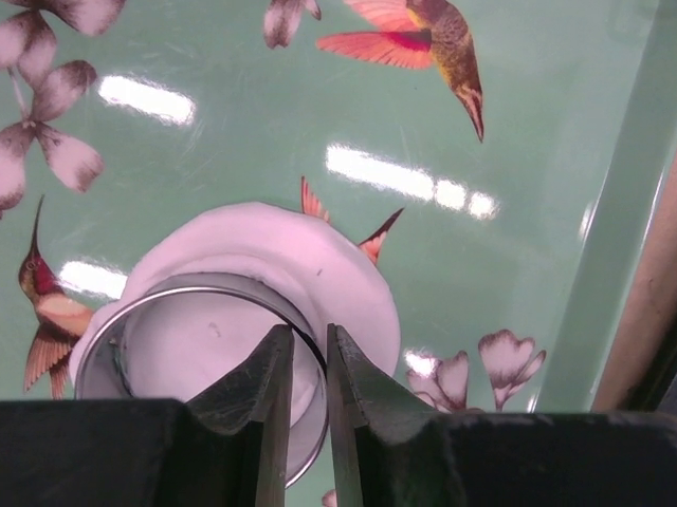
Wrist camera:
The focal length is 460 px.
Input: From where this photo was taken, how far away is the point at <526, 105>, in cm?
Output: About 17.3 cm from the camera.
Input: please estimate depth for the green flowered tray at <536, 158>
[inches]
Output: Its depth is about 7.0 in.
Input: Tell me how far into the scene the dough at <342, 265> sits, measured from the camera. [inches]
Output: Roughly 6.8 in.
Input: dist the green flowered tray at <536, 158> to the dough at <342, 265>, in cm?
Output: Roughly 8.4 cm.
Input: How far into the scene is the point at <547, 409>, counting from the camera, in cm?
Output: About 19.9 cm from the camera.
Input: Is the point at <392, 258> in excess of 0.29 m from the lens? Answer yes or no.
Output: no
